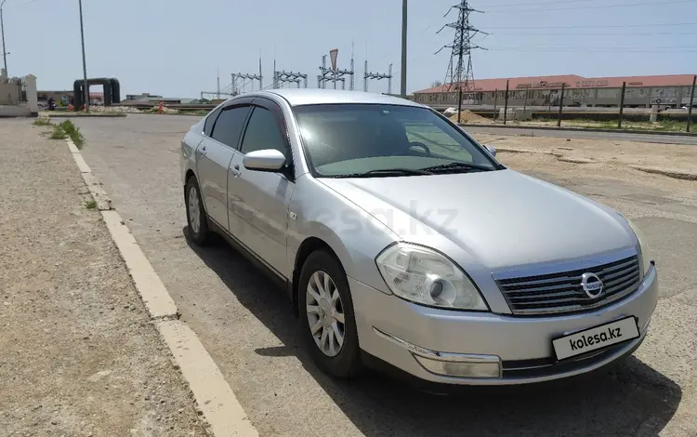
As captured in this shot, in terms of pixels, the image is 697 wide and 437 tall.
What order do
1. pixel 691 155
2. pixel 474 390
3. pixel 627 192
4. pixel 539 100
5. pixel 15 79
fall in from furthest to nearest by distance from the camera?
pixel 539 100, pixel 15 79, pixel 691 155, pixel 627 192, pixel 474 390

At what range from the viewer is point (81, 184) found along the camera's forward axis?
905 centimetres

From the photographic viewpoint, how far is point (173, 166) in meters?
12.0

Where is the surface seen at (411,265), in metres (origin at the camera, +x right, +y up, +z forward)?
(0.29, -0.22, 2.63)

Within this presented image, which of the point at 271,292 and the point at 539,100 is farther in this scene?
the point at 539,100

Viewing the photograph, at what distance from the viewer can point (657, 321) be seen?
4.05 m

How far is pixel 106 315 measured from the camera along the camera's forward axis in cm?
396

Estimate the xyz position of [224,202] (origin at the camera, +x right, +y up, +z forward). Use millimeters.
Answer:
(-1047, 137, 4793)

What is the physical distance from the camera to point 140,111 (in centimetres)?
5912

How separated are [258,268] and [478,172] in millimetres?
1731

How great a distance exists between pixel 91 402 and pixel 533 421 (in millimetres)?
2241

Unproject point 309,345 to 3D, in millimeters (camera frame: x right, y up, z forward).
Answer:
(-233, -749, 3354)

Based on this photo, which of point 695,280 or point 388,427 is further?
point 695,280

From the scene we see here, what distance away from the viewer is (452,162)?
4.07 metres

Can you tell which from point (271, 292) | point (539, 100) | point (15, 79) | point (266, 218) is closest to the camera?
point (266, 218)

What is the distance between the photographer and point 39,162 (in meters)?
11.6

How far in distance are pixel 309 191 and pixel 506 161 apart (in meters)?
10.7

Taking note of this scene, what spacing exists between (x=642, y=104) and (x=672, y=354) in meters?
66.0

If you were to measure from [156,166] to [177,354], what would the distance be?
366 inches

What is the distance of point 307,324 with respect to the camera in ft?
11.0

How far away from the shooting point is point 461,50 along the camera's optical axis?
236 feet

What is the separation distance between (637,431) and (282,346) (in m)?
2.04

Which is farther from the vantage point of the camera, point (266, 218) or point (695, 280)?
point (695, 280)
